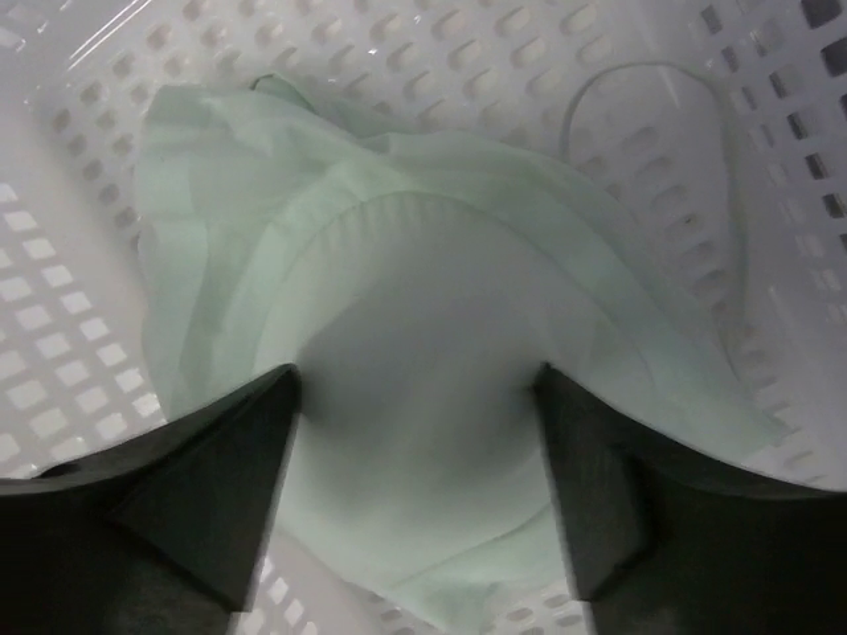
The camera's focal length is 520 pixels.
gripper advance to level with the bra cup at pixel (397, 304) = 0.7 cm.
